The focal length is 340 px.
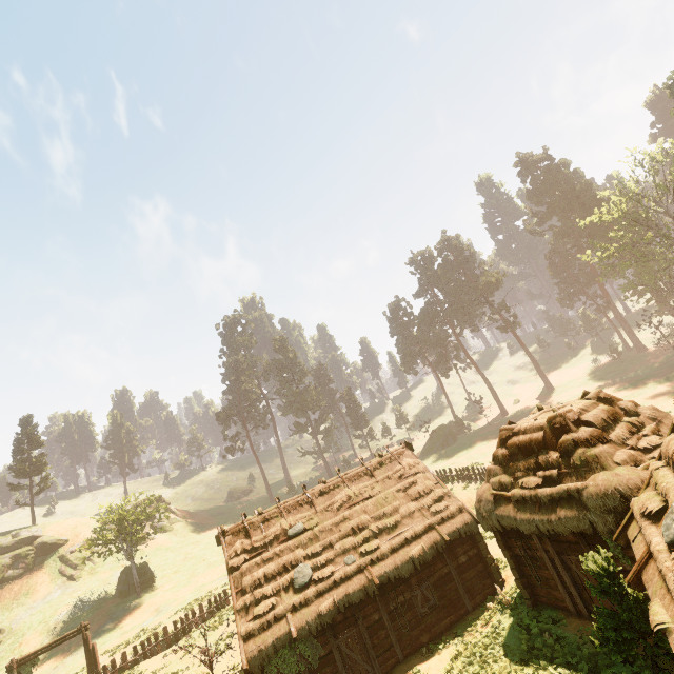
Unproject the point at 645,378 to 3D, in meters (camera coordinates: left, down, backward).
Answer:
(-38.13, 5.15, -41.72)

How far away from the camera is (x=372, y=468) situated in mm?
21281

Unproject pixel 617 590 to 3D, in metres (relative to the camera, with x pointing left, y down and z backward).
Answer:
(-6.77, 6.11, -8.13)

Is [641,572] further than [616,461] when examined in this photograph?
No

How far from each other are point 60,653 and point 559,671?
40617mm

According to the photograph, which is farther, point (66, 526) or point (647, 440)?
point (66, 526)

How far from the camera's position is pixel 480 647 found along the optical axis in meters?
13.0

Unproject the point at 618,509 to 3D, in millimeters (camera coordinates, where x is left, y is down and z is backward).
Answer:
(-8163, 4990, -9766)

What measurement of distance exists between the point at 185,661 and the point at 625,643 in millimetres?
25354

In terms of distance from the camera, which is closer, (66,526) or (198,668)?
(198,668)

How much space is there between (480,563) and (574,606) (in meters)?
5.67

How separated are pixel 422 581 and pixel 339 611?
4.32 metres

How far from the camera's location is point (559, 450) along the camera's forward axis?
12094 millimetres

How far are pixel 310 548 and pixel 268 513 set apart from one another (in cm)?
329

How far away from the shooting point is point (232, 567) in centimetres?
1698

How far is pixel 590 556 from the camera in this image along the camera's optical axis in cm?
893

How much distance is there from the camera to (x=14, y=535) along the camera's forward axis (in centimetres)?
4403

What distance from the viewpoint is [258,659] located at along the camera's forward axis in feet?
44.8

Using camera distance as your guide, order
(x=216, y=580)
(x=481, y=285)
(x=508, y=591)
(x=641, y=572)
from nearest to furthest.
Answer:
1. (x=641, y=572)
2. (x=508, y=591)
3. (x=216, y=580)
4. (x=481, y=285)

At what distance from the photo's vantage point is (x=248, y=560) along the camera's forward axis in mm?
17125

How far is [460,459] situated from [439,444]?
1279 centimetres

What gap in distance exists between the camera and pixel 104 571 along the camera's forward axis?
43.3 metres

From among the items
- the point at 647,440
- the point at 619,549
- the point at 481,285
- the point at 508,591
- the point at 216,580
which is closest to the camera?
the point at 619,549
